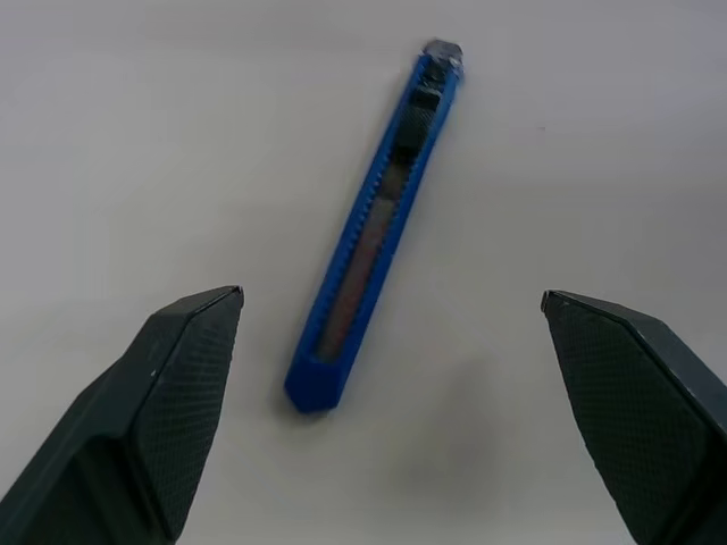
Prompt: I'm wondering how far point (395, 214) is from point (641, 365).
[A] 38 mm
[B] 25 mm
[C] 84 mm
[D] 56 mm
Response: [C] 84 mm

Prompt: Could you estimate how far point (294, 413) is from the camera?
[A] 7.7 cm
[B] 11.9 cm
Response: [B] 11.9 cm

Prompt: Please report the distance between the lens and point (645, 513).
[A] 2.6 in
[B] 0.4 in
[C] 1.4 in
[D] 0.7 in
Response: [A] 2.6 in

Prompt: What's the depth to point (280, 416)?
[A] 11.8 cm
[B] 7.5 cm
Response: [A] 11.8 cm

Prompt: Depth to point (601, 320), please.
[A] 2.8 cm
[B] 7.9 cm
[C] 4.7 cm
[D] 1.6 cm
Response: [B] 7.9 cm

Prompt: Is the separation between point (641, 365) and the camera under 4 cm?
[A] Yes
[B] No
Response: [B] No

